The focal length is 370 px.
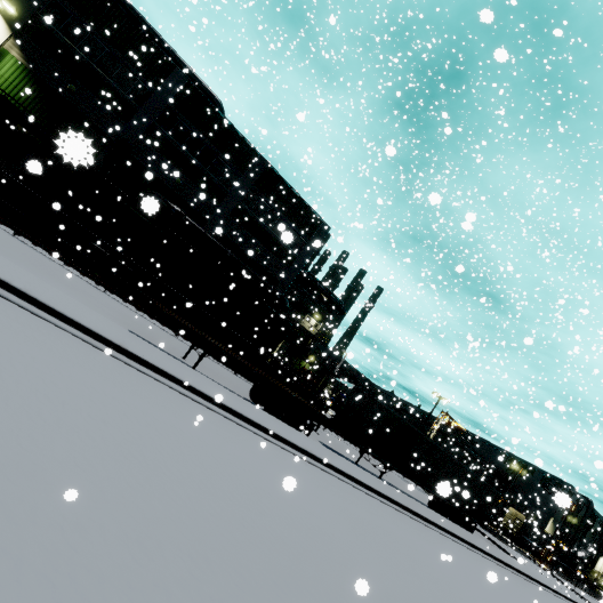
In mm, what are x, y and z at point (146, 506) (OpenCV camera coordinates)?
(-1852, 2468, 4335)

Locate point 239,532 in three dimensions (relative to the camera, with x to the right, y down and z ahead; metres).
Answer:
(-0.89, 3.32, 5.12)

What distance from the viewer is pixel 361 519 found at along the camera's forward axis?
33.5ft

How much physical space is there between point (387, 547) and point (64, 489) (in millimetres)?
8495

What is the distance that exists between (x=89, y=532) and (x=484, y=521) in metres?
30.9

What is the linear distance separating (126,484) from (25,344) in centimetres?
381

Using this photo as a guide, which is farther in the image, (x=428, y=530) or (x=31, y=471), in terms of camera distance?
(x=428, y=530)

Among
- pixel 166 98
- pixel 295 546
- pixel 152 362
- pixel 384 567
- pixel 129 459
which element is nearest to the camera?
pixel 129 459

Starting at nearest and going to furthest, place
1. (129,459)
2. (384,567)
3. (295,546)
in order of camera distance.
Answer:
(129,459) → (295,546) → (384,567)

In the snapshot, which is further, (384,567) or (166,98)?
(166,98)

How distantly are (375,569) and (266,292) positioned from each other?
25069 mm

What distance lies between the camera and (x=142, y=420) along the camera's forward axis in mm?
6750

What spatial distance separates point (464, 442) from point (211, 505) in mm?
78485

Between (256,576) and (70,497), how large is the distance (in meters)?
3.31

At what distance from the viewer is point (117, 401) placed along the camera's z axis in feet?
22.5

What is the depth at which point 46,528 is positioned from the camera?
10.3ft

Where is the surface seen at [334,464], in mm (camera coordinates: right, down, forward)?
(1285, 6359, 13927)

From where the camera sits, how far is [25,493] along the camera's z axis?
3380 mm

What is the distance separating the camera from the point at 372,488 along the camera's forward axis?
14971mm

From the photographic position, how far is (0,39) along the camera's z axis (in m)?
22.7

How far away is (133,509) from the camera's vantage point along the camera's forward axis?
4.13 m

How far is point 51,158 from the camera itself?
67.2 feet

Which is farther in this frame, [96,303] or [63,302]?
[96,303]
